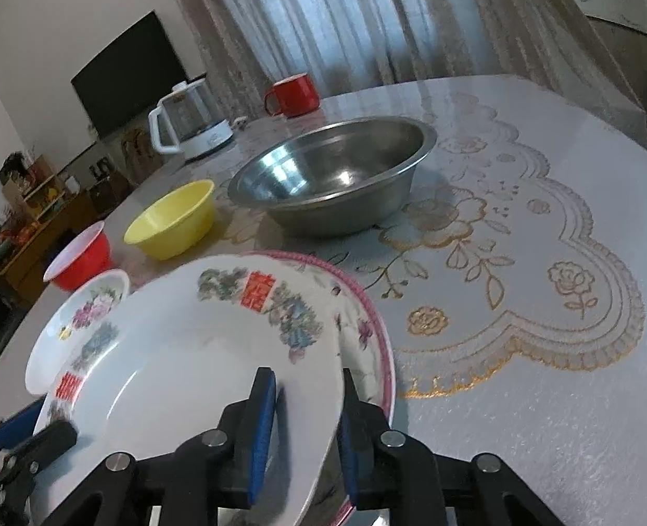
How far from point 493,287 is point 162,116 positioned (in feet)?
2.280

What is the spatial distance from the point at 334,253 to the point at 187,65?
6.945 feet

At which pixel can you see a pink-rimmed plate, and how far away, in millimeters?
(372, 329), 139 millimeters

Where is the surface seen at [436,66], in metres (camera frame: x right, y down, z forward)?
(0.633, -1.091, 1.439)

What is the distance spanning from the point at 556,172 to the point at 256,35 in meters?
1.840

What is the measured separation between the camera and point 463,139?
1.113 feet

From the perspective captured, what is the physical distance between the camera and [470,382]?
0.131 metres

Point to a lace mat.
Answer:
[518,293]

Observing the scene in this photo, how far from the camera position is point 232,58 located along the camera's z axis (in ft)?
5.179

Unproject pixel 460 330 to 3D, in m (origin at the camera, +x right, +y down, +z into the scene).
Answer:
(0.073, 0.034, 0.155)

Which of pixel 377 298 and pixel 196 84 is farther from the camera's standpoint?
pixel 196 84

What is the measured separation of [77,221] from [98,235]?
283.1cm

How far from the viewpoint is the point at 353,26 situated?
4.512ft

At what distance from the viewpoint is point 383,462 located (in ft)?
0.225

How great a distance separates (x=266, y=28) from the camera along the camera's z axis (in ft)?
4.711

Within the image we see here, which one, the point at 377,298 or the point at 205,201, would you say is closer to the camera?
the point at 377,298

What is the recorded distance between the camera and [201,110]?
0.611 m

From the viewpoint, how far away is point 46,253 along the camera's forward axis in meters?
1.994

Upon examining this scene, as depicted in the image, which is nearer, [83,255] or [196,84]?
[83,255]
